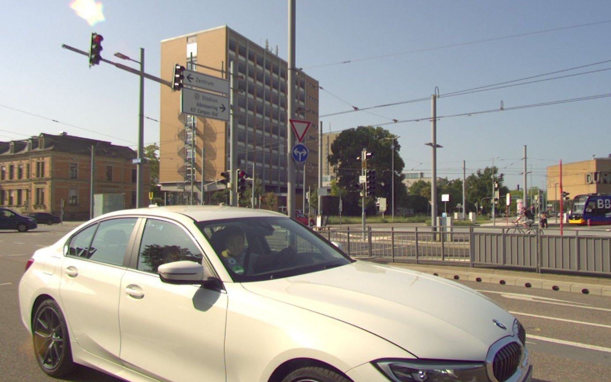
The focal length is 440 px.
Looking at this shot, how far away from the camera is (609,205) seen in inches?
1821

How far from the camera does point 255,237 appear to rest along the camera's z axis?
4404mm

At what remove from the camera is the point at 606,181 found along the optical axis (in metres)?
53.3

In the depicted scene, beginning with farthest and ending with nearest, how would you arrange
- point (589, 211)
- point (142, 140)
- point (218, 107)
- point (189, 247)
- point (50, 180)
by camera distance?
1. point (50, 180)
2. point (589, 211)
3. point (142, 140)
4. point (218, 107)
5. point (189, 247)

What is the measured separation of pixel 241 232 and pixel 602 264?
7.95 m

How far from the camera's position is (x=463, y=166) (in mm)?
50408

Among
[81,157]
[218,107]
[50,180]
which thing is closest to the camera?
[218,107]

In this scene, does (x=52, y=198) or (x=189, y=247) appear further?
(x=52, y=198)

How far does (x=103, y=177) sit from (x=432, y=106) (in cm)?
6818

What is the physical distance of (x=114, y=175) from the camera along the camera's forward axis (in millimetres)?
78389

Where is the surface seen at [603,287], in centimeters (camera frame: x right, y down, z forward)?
(560, 176, 827)

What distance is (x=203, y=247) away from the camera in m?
4.89

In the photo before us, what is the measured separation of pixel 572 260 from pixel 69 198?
76980 mm

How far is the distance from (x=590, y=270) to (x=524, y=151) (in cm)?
3358

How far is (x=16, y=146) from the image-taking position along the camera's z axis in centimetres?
7585

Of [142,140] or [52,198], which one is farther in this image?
[52,198]

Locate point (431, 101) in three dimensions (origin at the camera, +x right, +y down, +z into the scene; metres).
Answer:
(6.42, -4.41, 22.51)

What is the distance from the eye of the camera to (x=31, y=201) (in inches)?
2790

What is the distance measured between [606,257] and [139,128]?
62.6 feet

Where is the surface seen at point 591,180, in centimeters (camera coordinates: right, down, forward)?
(3482, -122, 5376)

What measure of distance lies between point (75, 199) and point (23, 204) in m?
8.89

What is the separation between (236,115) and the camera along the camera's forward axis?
54.6ft

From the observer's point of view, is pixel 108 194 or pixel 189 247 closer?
pixel 189 247
